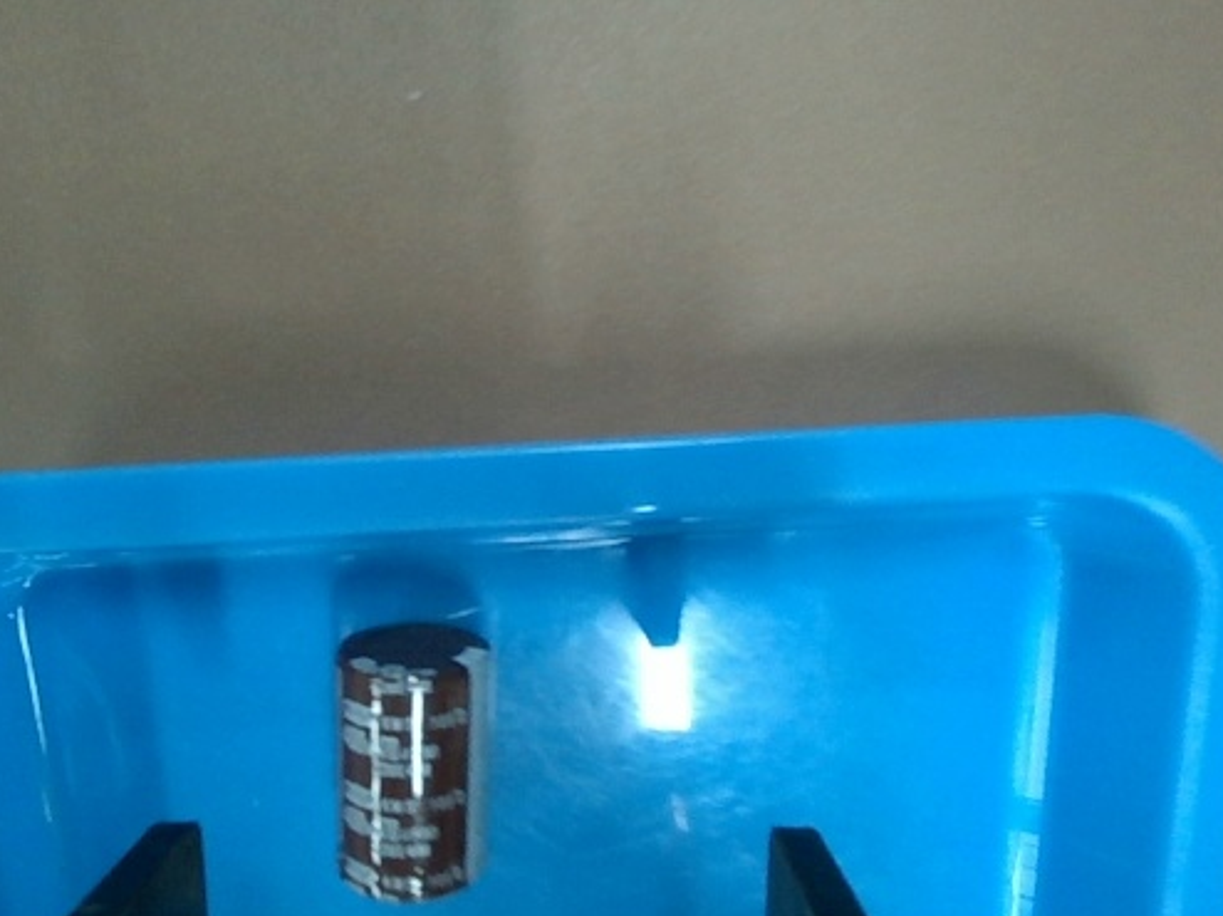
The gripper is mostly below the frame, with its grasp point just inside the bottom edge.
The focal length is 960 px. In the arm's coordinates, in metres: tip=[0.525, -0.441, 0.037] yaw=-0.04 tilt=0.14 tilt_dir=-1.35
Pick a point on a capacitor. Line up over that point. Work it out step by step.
Capacitor: pixel (412, 763)
Going straight down, the gripper lands at: (487, 821)
Gap right in the image ≈ -0.013 m
Gap up in the image ≈ 0.016 m
Image right, in the arm's axes = (cos(yaw), sin(yaw)) = (cos(-0.04), sin(-0.04)) = (0.999, -0.040)
Image up, in the arm's axes = (-sin(yaw), cos(yaw)) = (0.040, 0.999)
Move = gap right · image right + gap up · image up = -0.013 · (0.999, -0.040) + 0.016 · (0.040, 0.999) = (-0.012, 0.017) m
Target = tip + move = (0.525, -0.441) + (-0.012, 0.017) = (0.513, -0.424) m
Distance to move = √((-0.012)² + 0.017²) = 0.021 m
Lined up before moving (within 0.02 m)? 0.021 ≥ 0.02, so no
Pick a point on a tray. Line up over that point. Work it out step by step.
Tray: pixel (540, 466)
Going straight down, the gripper lands at: (487, 821)
Gap right in the image ≈ 0.012 m
Gap up in the image ≈ 0.070 m
Image right, in the arm's axes = (cos(yaw), sin(yaw)) = (cos(-0.04), sin(-0.04)) = (0.999, -0.040)
Image up, in the arm's axes = (-sin(yaw), cos(yaw)) = (0.040, 0.999)
Move = gap right · image right + gap up · image up = 0.012 · (0.999, -0.040) + 0.070 · (0.040, 0.999) = (0.015, 0.069) m
Target = tip + move = (0.525, -0.441) + (0.015, 0.069) = (0.540, -0.372) m
Distance to move = √(0.015² + 0.069²) = 0.071 m
Lined up before moving (within 0.02 m)? 0.071 ≥ 0.02, so no
